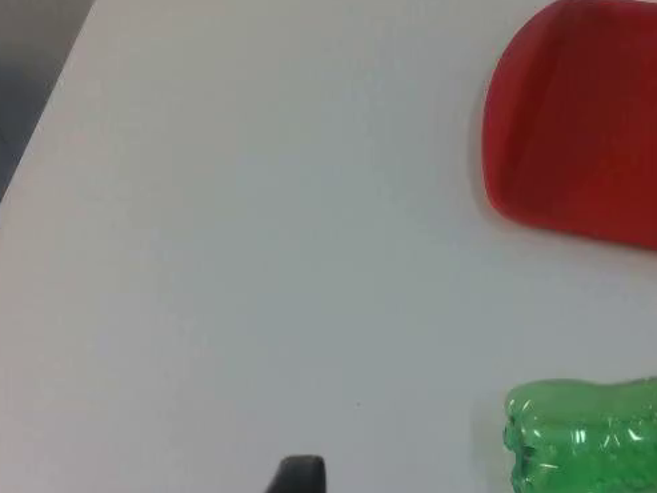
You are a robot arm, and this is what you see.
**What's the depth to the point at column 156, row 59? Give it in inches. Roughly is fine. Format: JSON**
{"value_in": 27}

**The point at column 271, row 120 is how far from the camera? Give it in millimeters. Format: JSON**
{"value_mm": 619}

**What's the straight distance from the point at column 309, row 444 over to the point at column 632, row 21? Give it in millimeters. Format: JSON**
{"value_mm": 432}

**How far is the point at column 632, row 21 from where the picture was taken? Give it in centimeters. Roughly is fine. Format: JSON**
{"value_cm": 65}

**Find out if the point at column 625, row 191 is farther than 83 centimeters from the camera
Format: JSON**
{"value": false}

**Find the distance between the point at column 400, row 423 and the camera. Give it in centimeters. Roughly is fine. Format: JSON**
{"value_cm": 44}

